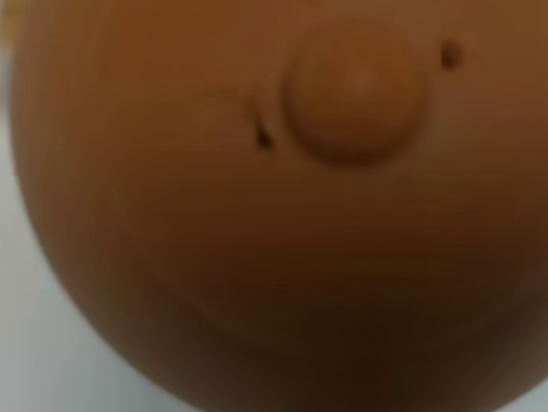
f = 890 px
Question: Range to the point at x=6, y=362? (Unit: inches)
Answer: Looks like 7.1 in.

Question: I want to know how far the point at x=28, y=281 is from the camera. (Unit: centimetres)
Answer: That's 18.4 cm.

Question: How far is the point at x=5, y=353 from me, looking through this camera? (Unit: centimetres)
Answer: Somewhere near 18.1 cm.

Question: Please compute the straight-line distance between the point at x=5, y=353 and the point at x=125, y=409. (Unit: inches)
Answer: About 1.2 in apart.

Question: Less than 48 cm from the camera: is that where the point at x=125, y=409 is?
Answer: Yes.

